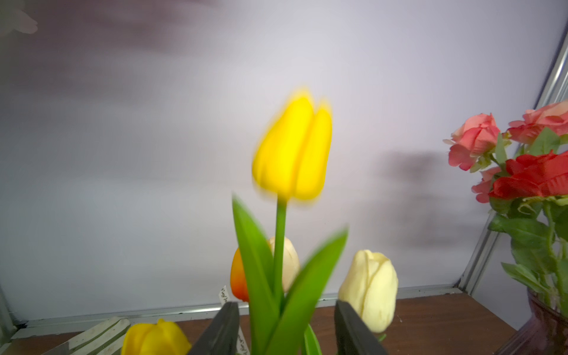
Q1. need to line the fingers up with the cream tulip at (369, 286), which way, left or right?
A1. Right.

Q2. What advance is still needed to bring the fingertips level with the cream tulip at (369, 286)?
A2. 42 millimeters.

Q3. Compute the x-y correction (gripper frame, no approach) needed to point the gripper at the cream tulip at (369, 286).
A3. Right: 64 millimeters and down: 39 millimeters.

